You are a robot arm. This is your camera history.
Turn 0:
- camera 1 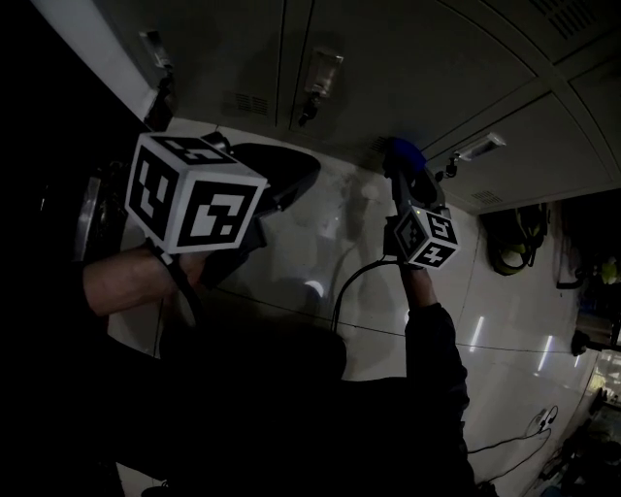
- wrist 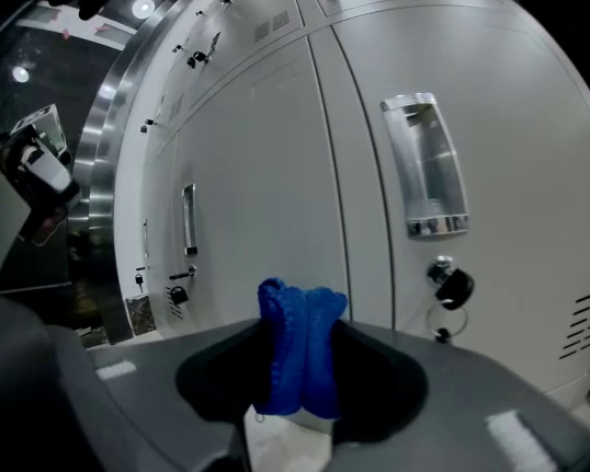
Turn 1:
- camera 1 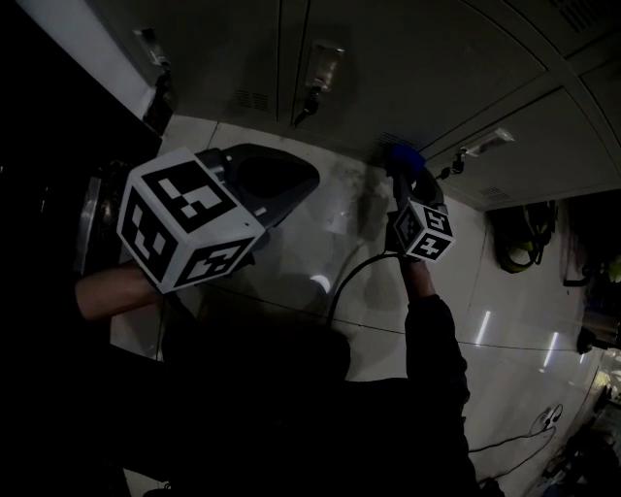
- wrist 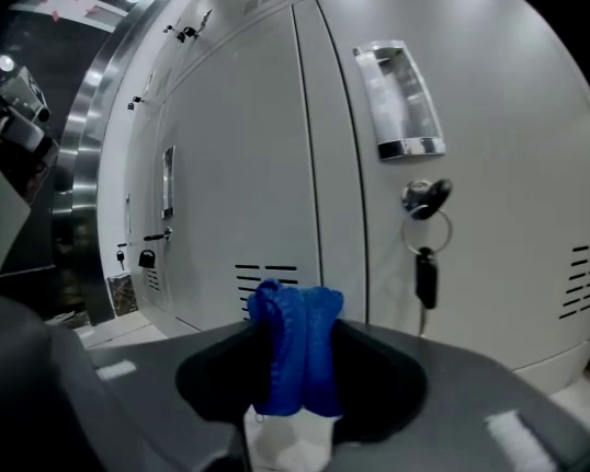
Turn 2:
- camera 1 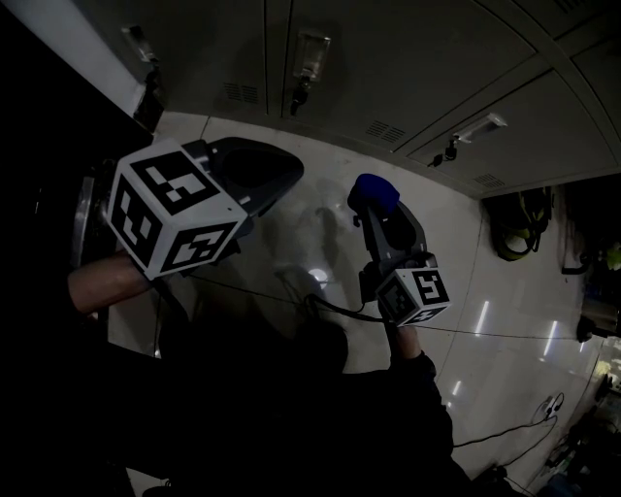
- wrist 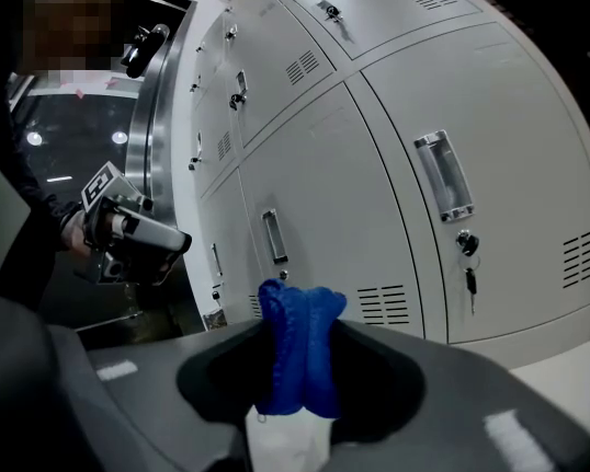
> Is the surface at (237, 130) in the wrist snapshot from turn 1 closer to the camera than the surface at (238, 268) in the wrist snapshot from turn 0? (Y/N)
Y.
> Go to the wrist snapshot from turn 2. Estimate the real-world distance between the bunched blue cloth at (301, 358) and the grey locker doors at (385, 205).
192 millimeters.
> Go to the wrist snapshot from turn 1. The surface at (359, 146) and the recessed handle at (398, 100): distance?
43 millimeters.
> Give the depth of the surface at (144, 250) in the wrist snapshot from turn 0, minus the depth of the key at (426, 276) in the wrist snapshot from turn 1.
321 millimeters.
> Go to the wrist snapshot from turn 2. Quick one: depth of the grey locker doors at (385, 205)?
193 millimeters.
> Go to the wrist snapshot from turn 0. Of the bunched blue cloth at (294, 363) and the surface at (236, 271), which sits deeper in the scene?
The surface at (236, 271).
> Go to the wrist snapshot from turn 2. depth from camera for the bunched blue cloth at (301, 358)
78 millimeters.
